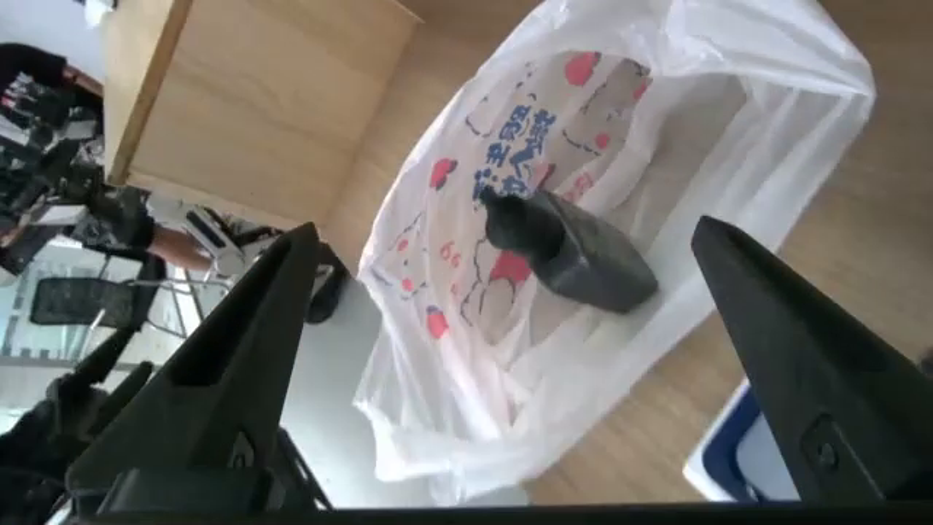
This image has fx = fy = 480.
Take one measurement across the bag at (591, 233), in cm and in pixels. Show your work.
Actual size ≈ 18.8 cm
Edge pixels: (457, 96), (687, 331)
Size in the image = √((687 - 457)² + (331 - 96)²) = 329 px
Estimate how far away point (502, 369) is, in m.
0.385
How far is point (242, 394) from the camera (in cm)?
7.9
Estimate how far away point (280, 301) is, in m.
0.095
